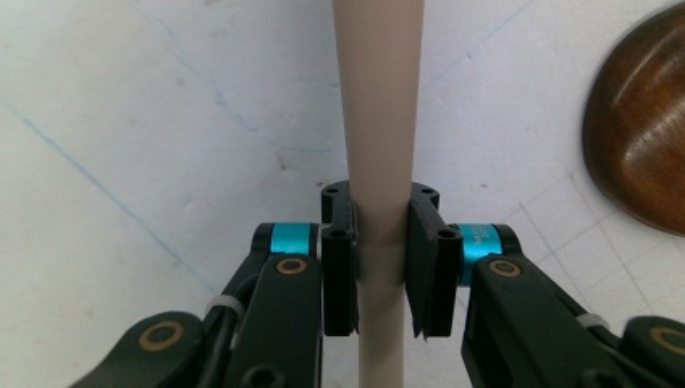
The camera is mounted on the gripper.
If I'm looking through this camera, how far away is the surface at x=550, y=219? 130 millimeters.
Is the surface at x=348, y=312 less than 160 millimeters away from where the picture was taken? Yes.
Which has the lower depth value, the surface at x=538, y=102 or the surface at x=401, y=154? The surface at x=401, y=154.
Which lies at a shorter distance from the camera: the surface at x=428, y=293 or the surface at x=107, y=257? The surface at x=428, y=293.
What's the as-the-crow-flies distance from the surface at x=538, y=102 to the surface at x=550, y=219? 44 millimeters.
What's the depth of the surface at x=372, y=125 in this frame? 69 millimeters.
